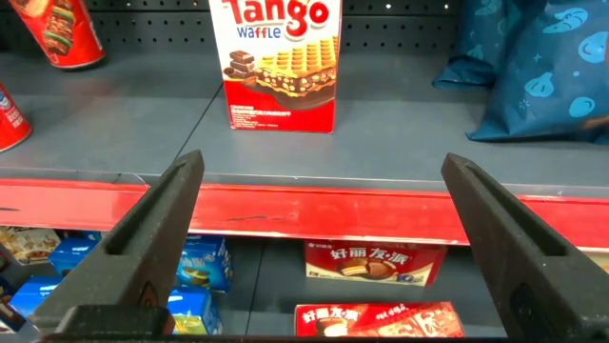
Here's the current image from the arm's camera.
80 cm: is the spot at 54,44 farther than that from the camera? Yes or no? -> no
